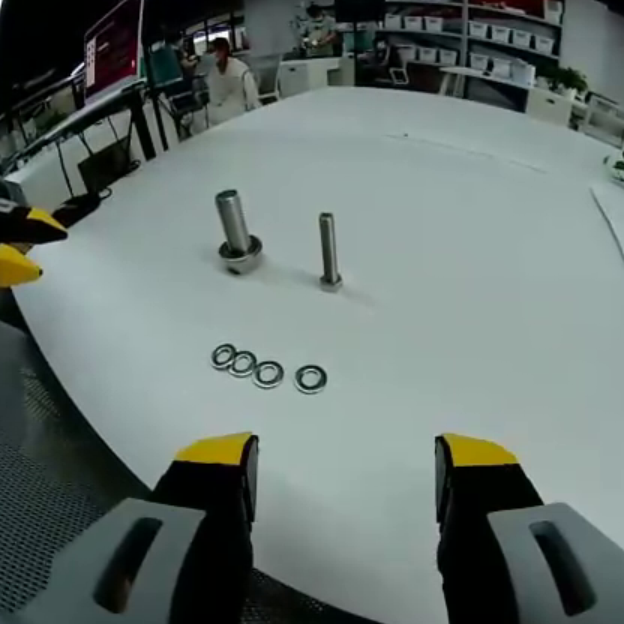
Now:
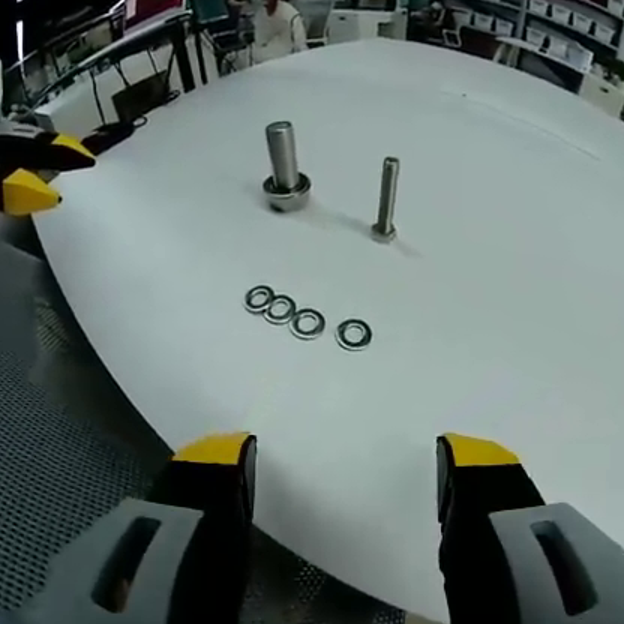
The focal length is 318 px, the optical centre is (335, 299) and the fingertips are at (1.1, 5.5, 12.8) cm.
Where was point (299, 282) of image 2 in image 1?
[258, 338]
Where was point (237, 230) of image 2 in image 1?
[198, 294]
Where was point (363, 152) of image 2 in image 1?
[308, 207]
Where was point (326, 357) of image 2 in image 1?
[287, 402]
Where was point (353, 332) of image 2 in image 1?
[309, 376]
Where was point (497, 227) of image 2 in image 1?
[442, 259]
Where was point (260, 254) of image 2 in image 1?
[221, 315]
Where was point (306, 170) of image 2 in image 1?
[258, 231]
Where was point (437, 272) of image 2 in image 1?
[385, 312]
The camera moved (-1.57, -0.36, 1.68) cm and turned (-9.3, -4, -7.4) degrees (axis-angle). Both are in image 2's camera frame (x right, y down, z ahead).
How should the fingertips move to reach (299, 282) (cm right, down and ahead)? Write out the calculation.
Same point in image 1: (258, 338)
Lens distortion: too large to triangulate
Depth by eye: about 19.8 cm
Right of the camera = (x - centre x) * depth / focal length = (299 - 335) * 19.8 / 318 = -2.2 cm
Down from the camera = (y - centre y) * depth / focal length = (282 - 299) * 19.8 / 318 = -1.1 cm
From the fingertips = (right, down, depth) - fingertips = (-2.2, -1.1, 19.8) - (1.1, 5.5, 12.8) = (-3.3, -6.6, 7.0) cm
If I closed now, would that point be between the fingertips? no
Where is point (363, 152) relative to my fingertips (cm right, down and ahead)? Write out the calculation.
Same point in image 1: (308, 207)
Lens distortion: too large to triangulate
Depth by eye: about 29.3 cm
Right of the camera: about 2.8 cm
Down from the camera: about -14.7 cm
From the fingertips = (right, down, depth) - fingertips = (2.8, -14.7, 29.3) - (1.1, 5.5, 12.8) = (1.7, -20.2, 16.5) cm
If I closed now, would that point be between the fingertips? no
